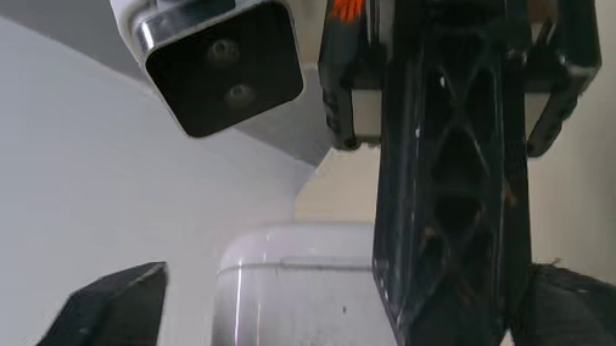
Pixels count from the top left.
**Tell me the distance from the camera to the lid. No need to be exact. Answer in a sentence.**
The estimated depth of the lid from the camera is 9 centimeters.

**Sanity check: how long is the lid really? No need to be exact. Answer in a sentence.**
The physical length of the lid comes to roughly 3 centimeters.

